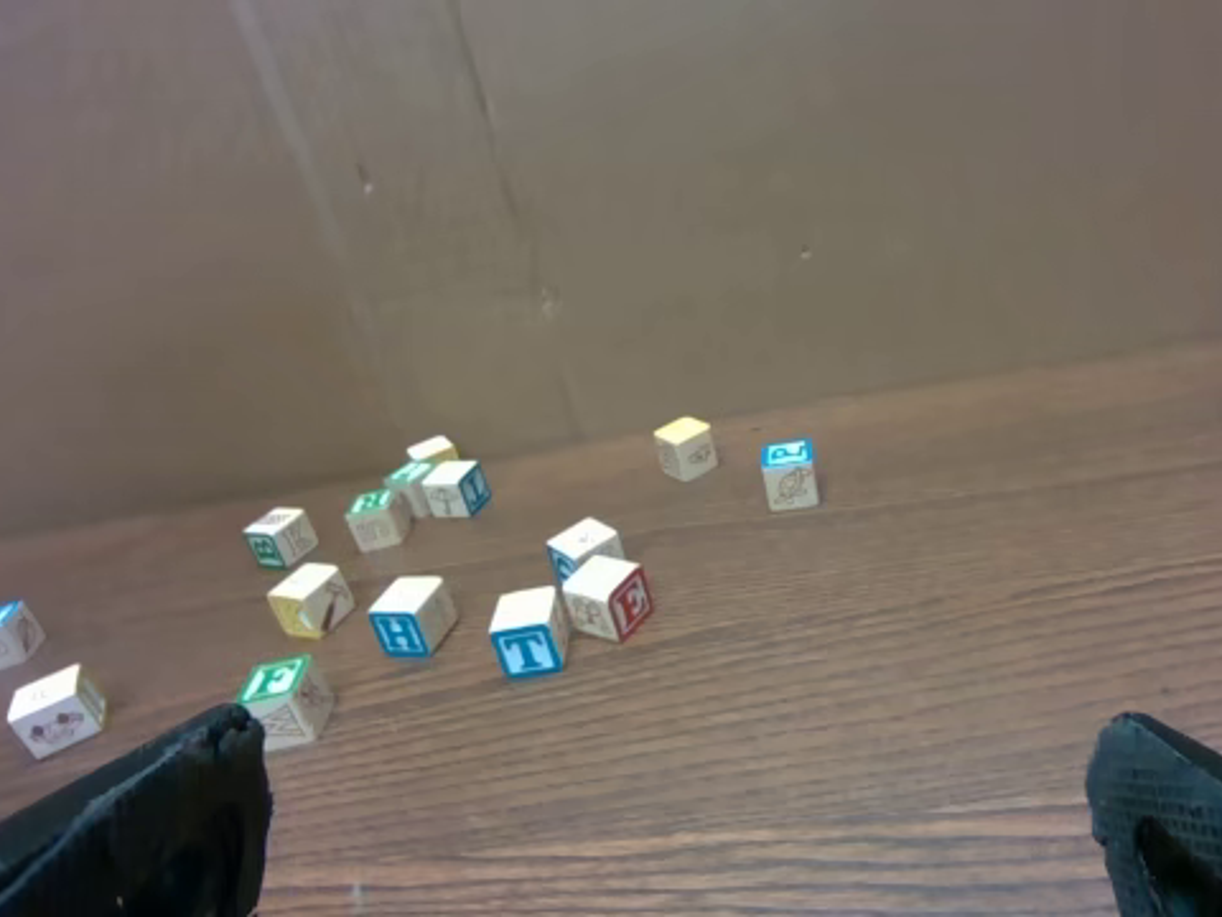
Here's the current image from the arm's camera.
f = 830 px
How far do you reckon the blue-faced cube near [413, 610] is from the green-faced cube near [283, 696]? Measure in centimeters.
About 7.1cm.
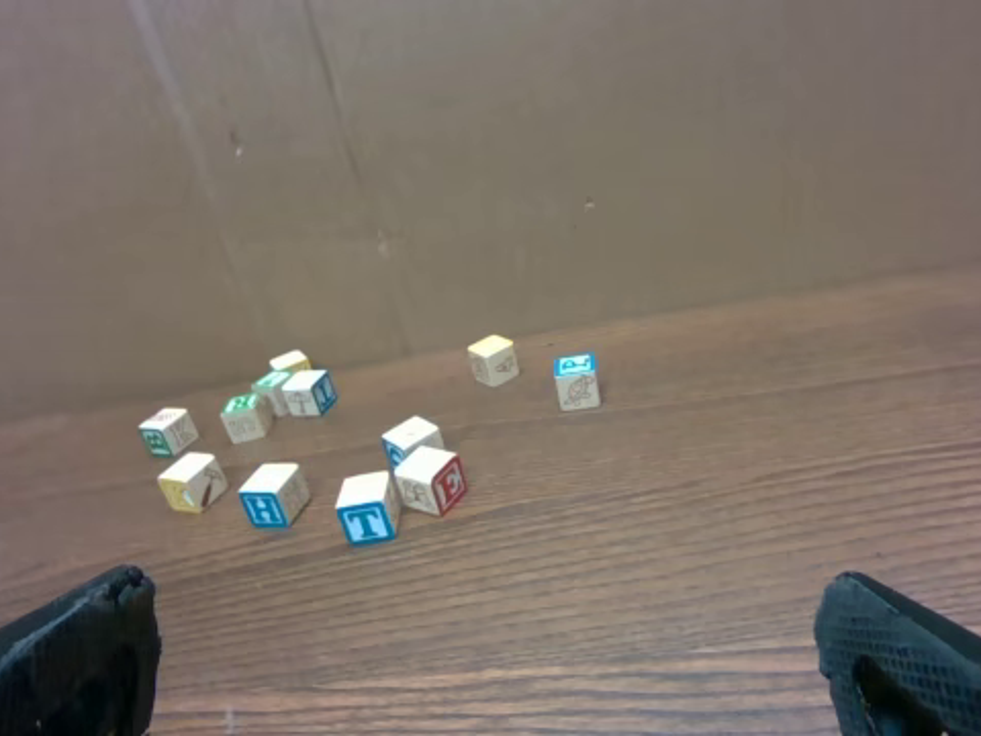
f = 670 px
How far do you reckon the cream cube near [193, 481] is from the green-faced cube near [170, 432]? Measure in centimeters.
About 11.0cm.
